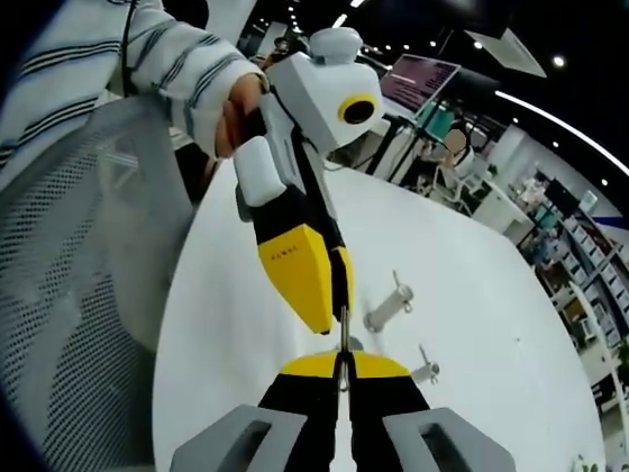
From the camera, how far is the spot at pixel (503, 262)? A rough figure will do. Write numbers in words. five hundred eighty-five millimetres
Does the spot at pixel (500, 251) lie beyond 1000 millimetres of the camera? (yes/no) no
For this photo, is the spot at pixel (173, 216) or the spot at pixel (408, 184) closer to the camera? the spot at pixel (173, 216)
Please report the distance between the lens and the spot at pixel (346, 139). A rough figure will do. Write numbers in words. one hundred sixty-nine millimetres
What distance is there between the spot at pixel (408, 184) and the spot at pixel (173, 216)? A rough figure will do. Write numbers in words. two thousand four hundred twenty-one millimetres
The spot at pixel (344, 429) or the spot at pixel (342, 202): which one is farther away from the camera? the spot at pixel (342, 202)
